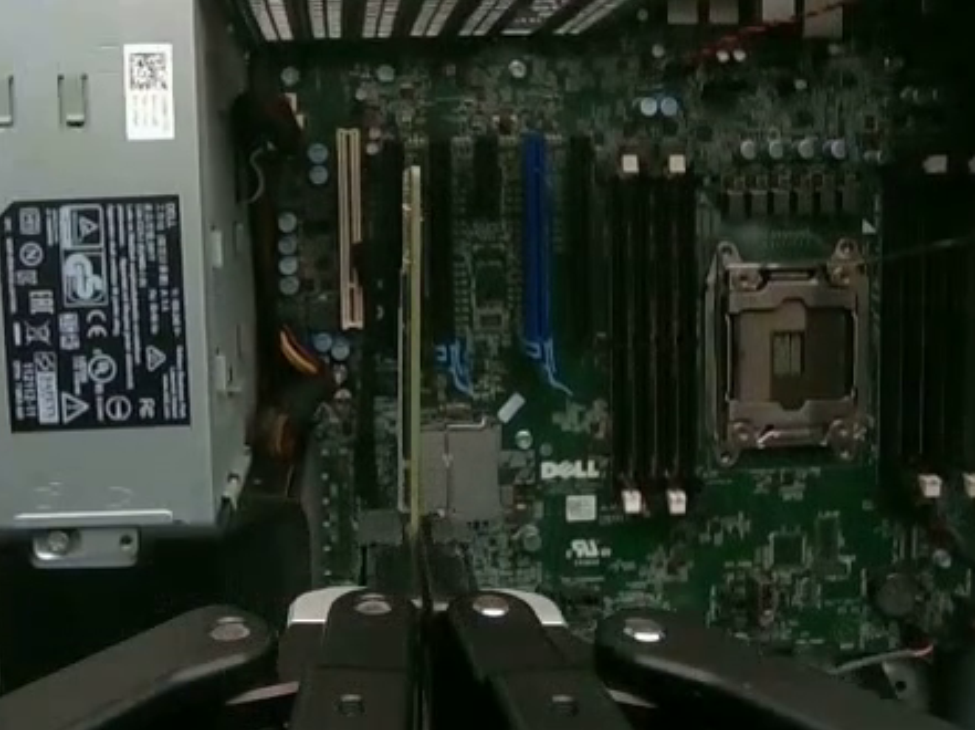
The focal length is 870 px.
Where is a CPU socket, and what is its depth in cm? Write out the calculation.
Location: (788, 326)
Edges: (787, 265), (790, 448)
Size in the image = √((790 − 787)² + (448 − 265)²) = 183 px
Real size ≈ 8.4 cm
Depth = focal length × real size ÷ size in the image = 870 × 8.4 ÷ 183 = 39.9 cm
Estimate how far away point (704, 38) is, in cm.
38.4
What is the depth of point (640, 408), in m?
0.393
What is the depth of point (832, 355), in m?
0.394
